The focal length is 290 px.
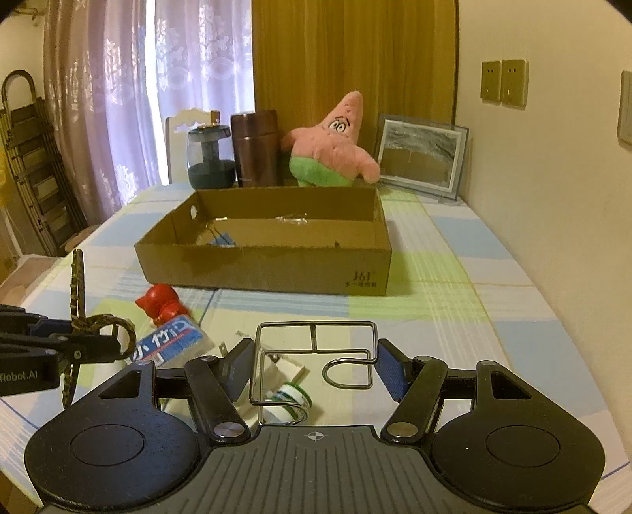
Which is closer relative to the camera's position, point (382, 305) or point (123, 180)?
point (382, 305)

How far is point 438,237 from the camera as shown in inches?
18.77

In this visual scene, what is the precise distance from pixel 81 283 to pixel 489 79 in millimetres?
683

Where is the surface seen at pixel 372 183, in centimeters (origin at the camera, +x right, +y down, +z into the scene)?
(12.4, -19.4, 61.5)

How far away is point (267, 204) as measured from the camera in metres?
0.522

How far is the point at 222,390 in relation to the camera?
7.4 centimetres

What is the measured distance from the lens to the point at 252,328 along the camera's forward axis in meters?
0.316

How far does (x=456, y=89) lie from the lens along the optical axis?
577mm

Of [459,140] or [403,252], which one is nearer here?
[403,252]

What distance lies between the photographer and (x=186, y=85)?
1.278m

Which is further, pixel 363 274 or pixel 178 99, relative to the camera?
pixel 178 99

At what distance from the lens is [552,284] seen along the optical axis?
1.044 ft

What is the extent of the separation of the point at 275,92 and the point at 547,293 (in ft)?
2.281

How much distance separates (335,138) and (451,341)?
471mm

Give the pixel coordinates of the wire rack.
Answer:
[314, 351]

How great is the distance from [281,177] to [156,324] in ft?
1.604

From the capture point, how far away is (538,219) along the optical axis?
349 mm

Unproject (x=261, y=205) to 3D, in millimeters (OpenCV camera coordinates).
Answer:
(-98, -123, 526)
